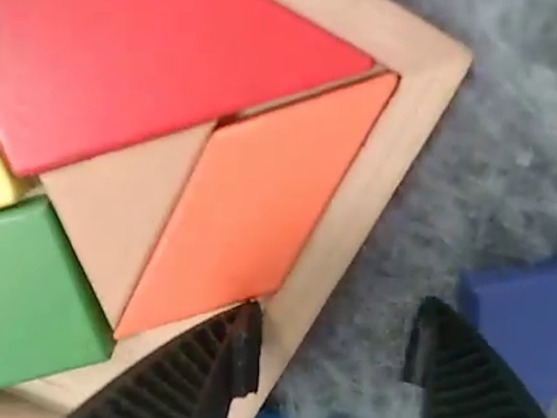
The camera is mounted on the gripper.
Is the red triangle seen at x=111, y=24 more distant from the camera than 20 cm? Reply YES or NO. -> NO
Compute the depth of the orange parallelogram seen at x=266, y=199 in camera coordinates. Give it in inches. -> roughly 4.5 in
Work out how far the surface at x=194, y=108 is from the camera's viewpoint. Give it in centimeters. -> roughly 10.7 cm
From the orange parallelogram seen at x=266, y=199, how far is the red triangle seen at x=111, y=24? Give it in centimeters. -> roughly 4.2 cm
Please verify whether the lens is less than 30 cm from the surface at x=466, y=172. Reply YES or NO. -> YES
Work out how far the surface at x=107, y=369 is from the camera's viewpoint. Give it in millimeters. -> roughly 134 mm
